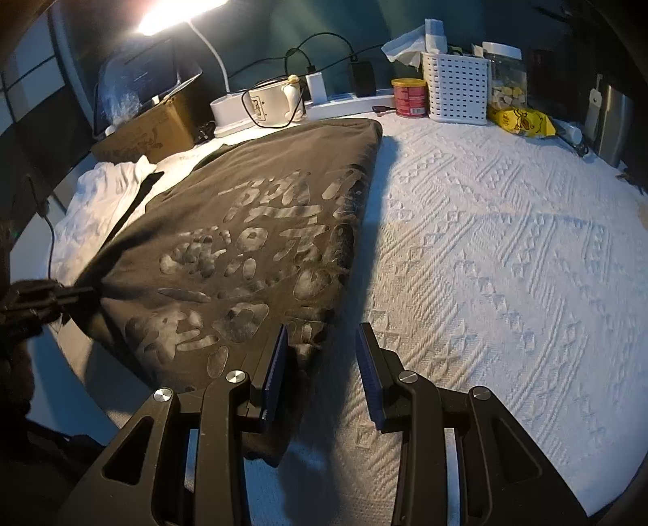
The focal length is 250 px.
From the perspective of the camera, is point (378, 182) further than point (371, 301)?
Yes

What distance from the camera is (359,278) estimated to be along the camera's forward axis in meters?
0.17

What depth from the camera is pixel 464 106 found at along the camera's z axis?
0.28 m

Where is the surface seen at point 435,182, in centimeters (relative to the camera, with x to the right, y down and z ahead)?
(11.0, -8.0, 21.6)

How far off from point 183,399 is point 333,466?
0.08m

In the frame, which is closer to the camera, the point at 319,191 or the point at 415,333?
the point at 415,333

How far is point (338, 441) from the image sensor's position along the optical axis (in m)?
0.10

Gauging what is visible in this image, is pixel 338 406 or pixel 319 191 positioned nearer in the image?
pixel 338 406

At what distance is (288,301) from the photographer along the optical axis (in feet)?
0.47

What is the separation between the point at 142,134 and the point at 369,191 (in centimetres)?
49.5

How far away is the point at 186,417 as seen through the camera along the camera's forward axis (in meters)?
0.06

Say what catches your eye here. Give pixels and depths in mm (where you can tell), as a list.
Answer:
- white perforated basket [455, 91]: 263 mm
- dark olive-grey T-shirt [251, 226]: 196 mm
- yellow snack packet [520, 120]
- cardboard box [149, 126]: 365 mm
- red tin [409, 97]: 310 mm
- white textured bedspread [506, 251]: 152 mm

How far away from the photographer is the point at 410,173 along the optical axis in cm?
23.2

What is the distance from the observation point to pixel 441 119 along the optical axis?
30.6 centimetres

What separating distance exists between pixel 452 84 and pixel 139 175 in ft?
1.78

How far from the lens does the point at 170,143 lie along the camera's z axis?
1.363 feet

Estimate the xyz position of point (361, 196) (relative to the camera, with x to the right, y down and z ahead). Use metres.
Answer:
(0.033, -0.055, 0.197)

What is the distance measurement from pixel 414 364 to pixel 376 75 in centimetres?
46.1
